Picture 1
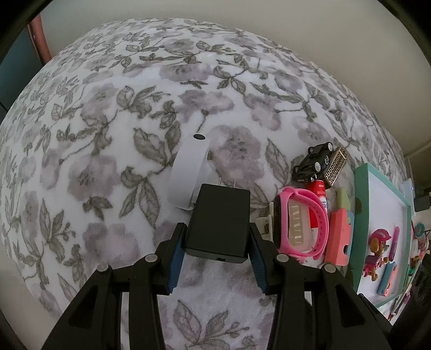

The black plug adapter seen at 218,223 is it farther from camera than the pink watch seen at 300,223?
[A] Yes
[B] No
[B]
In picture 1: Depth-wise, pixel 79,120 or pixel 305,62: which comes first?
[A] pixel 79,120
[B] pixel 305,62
[A]
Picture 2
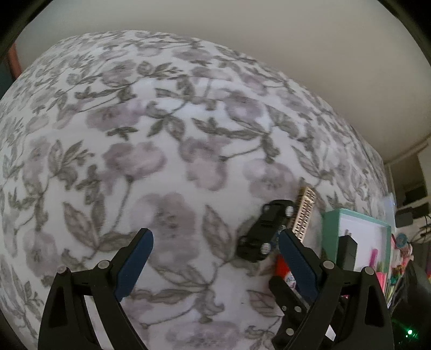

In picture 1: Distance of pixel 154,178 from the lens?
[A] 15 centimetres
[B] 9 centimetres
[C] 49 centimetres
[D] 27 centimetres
[A]
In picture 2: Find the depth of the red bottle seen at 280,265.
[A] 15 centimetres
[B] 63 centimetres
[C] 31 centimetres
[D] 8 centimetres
[A]
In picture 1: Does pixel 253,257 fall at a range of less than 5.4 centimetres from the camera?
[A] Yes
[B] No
[B]
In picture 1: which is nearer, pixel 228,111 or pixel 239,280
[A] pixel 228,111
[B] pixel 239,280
[B]
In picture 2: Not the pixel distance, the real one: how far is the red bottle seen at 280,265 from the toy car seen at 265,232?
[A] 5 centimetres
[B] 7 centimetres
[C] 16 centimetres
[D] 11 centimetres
[A]
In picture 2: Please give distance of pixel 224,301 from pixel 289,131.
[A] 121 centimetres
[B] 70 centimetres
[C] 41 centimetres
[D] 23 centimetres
[D]
